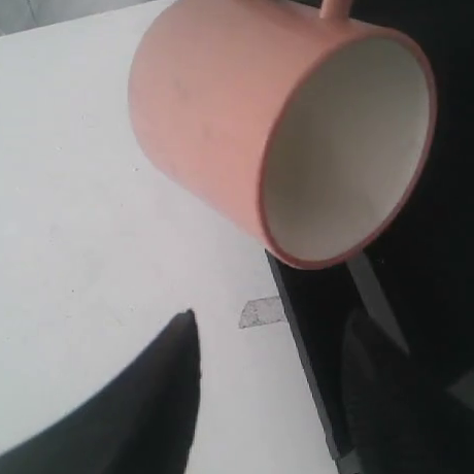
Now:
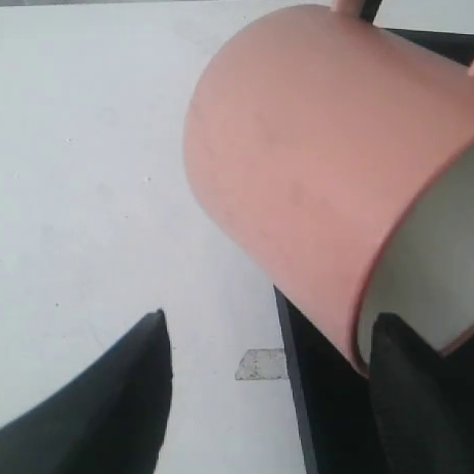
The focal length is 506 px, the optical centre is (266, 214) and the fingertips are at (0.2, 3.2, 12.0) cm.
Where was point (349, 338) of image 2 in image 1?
[264, 231]
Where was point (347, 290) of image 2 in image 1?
[251, 191]
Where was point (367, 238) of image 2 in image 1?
[254, 150]
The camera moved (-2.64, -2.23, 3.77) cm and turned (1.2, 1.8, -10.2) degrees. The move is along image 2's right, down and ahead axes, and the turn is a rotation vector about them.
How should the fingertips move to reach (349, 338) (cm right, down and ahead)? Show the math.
In image 1: (264, 231)
Lens distortion: small
Without the rotation = (264, 231) rotated by (-1.2, -1.8, 10.2) degrees = (244, 240)
Shift in x = 244 − 349 = -105 px
Pixels from centre = 244 − 266 = -22 px
Depth = (focal length × move right − pixels from centre × move ahead) / shift = (506 × (-2.64) − (-22) × 3.77) / (-105) = (-1335.84 − (-82.94)) / (-105) = -1252.9 / (-105) = 11.9 cm
Right of the camera = (x − centre x) × depth / focal length = (349 − 266) × 11.9 / 506 = 2.0 cm
Down from the camera = (y − centre y) × depth / focal length = (338 − 214) × 11.9 / 506 = 2.9 cm
From the fingertips = (right, down, depth) − fingertips = (2.0, 2.9, 11.9) − (0.2, 3.2, 12.0) = (1.8, -0.3, -0.1) cm
Between the fingers? yes
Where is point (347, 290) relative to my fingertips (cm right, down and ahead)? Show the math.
In image 1: (251, 191)
Lens distortion: small
Without the rotation = (251, 191) rotated by (-1.2, -1.8, 10.2) degrees = (239, 198)
Shift in x = 239 − 347 = -108 px
Pixels from centre = 239 − 266 = -27 px
Depth = (focal length × move right − pixels from centre × move ahead) / shift = (506 × (-2.64) − (-27) × 3.77) / (-108) = (-1335.84 − (-101.79)) / (-108) = -1234.05 / (-108) = 11.4 cm
Right of the camera = (x − centre x) × depth / focal length = (347 − 266) × 11.4 / 506 = 1.8 cm
Down from the camera = (y − centre y) × depth / focal length = (290 − 214) × 11.4 / 506 = 1.7 cm
From the fingertips = (right, down, depth) − fingertips = (1.8, 1.7, 11.4) − (0.2, 3.2, 12.0) = (1.6, -1.5, -0.6) cm
Between the fingers? maybe
